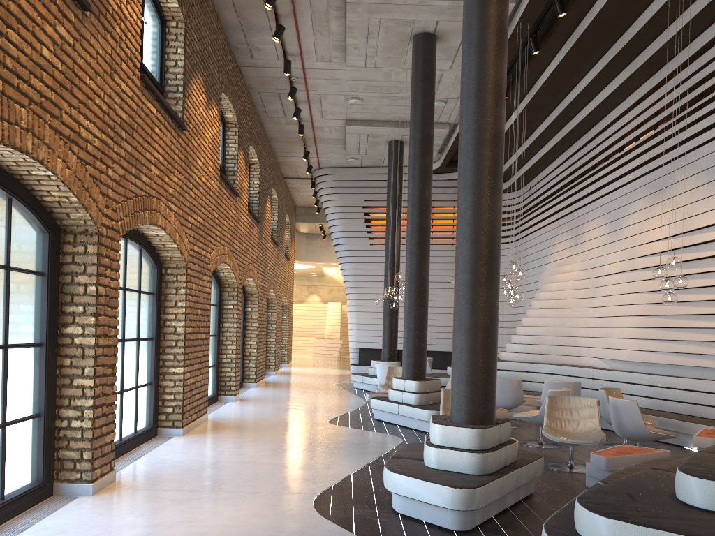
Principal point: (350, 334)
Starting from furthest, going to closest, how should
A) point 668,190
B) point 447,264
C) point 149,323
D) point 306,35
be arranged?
point 447,264, point 306,35, point 668,190, point 149,323

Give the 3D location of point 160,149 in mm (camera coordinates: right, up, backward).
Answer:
(-2067, 2018, -6692)

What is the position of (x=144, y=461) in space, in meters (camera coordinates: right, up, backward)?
(-2.16, -1.33, -6.45)

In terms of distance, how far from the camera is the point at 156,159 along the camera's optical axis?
6.62 metres

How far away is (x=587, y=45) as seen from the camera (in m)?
9.14

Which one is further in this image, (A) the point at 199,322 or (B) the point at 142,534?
(A) the point at 199,322

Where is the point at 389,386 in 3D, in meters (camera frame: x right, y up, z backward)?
(0.74, -0.99, -11.64)

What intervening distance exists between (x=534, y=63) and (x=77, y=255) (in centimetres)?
830

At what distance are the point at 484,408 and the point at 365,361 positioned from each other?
13.8 metres

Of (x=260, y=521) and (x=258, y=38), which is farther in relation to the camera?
(x=258, y=38)

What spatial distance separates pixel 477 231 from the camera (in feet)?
16.4

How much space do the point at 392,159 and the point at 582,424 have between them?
27.4ft

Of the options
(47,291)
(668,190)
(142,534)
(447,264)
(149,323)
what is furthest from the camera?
(447,264)

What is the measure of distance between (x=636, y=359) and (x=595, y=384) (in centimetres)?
98

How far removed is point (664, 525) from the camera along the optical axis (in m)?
3.00

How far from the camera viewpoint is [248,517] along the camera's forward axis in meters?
4.68

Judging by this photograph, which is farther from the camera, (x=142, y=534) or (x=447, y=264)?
(x=447, y=264)

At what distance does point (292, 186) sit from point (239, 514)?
1703cm

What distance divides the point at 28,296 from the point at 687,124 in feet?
26.9

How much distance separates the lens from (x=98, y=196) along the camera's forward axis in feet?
16.8

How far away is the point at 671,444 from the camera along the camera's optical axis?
334 inches

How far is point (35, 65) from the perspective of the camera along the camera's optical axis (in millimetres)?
4058

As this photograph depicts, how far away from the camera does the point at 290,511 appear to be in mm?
4850
